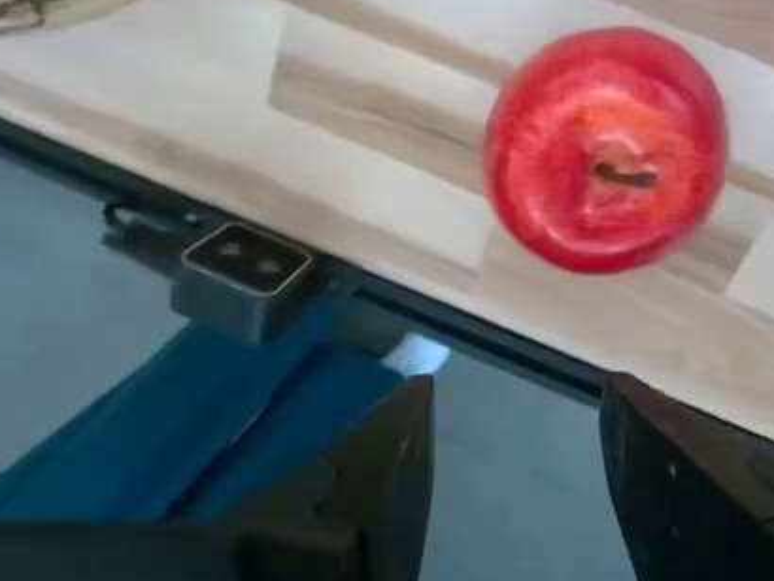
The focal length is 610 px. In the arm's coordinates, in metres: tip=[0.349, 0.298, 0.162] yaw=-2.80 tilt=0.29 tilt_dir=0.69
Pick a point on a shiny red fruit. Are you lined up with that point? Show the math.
Shiny red fruit: pixel (606, 148)
Where the gripper would land: (575, 229)
Gap right in the picture ≈ 0.006 m
Gap up in the picture ≈ 0.024 m
Picture right, in the arm's axes = (cos(yaw), sin(yaw)) = (cos(-2.80), sin(-2.80)) = (-0.942, -0.335)
Picture up, in the arm's axes = (-sin(yaw), cos(yaw)) = (0.335, -0.942)
Move = gap right * picture right + gap up * picture up = 0.006 * (-0.942, -0.335) + 0.024 * (0.335, -0.942) = (0.002, -0.025) m
Target = tip + move = (0.349, 0.298) + (0.002, -0.025) = (0.351, 0.273) m
Distance to move = sqrt(0.002^2 + (-0.025)^2) = 0.025 m
Lined up (within 0.02 m)? 0.025 >= 0.02, so no
